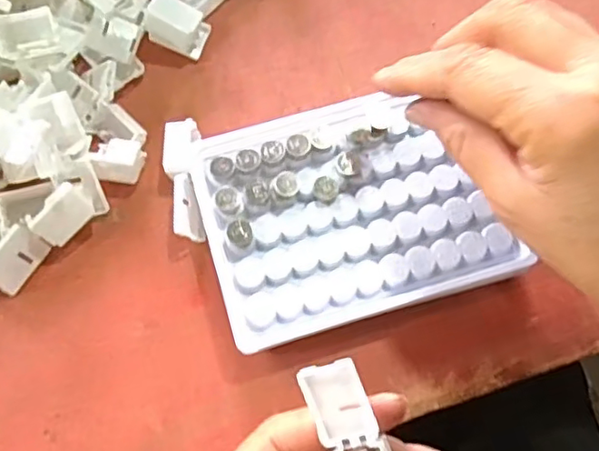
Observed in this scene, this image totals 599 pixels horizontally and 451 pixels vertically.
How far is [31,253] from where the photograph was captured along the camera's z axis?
0.861 feet

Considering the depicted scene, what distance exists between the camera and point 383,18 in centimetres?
31.0

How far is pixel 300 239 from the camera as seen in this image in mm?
253

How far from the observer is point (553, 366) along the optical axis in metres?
0.253

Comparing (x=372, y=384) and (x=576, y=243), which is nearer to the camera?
(x=576, y=243)

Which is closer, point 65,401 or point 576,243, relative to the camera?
point 576,243

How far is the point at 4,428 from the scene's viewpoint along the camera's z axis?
0.809 ft

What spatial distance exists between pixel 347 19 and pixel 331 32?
0.037 feet

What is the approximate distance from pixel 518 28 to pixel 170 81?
16.9 centimetres

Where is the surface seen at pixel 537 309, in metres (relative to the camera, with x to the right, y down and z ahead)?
(0.105, 0.037, 0.262)

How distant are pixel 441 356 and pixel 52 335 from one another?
0.554ft

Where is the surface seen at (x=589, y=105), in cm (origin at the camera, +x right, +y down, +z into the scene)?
(8.2, -3.4, 16.8)

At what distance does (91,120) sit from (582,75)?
20.8 cm

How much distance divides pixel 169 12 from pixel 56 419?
191 millimetres

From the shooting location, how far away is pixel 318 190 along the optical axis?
25.4cm

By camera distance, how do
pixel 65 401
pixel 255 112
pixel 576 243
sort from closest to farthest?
pixel 576 243, pixel 65 401, pixel 255 112

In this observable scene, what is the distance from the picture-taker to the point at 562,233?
0.619 ft

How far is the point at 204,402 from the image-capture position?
0.820 ft

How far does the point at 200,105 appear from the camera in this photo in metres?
0.294

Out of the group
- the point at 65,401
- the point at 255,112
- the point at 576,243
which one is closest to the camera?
the point at 576,243

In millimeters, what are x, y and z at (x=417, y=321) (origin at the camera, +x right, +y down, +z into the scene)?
(51, 42, 259)
